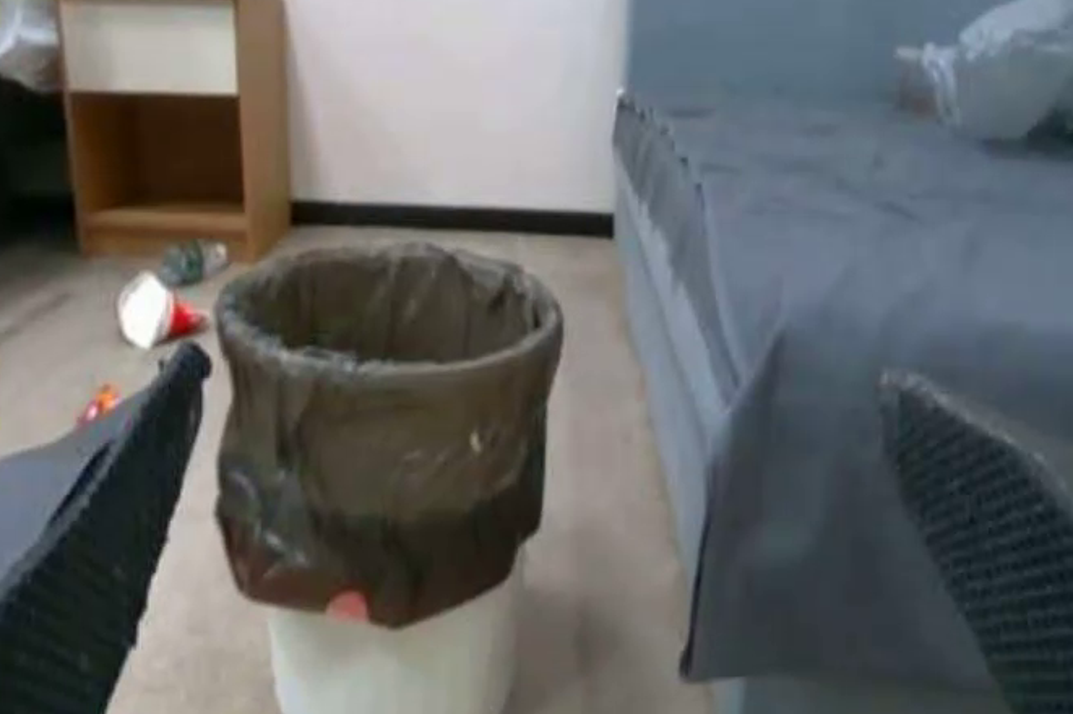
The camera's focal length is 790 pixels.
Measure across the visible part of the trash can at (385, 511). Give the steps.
Real size ≈ 22.9 cm
Edge pixels: (216, 511), (539, 511)
Size in pixels = 539 − 216 = 323 px
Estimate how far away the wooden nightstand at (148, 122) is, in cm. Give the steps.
Real size ≈ 44.0 cm
Edge pixels: (67, 125), (287, 117)
Size in pixels = √((287 − 67)² + (125 − 117)²) = 220 px
Depth = focal length × real size ÷ size in pixels = 790 × 44.0 ÷ 220 = 158.0 cm
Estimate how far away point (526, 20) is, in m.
1.76
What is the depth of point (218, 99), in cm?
178.4
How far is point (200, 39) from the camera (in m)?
1.51
